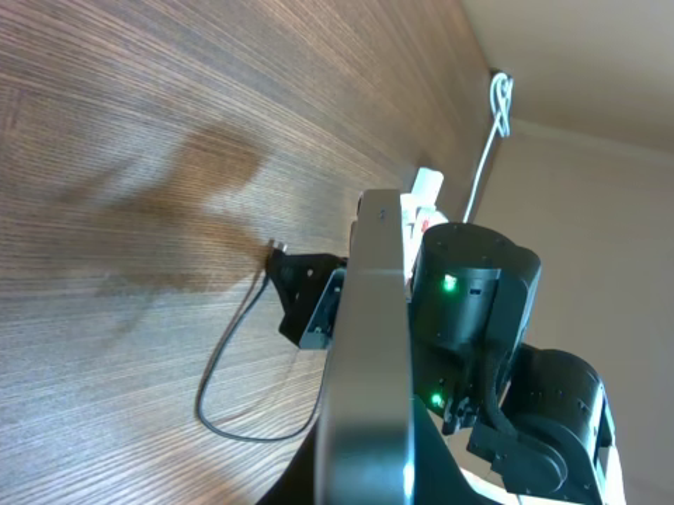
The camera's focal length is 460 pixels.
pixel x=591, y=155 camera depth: 882 millimetres
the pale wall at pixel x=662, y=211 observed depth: 820 millimetres
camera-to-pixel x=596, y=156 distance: 879 millimetres
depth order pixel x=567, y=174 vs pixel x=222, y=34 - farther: pixel x=567, y=174
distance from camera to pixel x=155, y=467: 383 millimetres
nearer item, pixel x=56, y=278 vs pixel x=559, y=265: pixel x=56, y=278
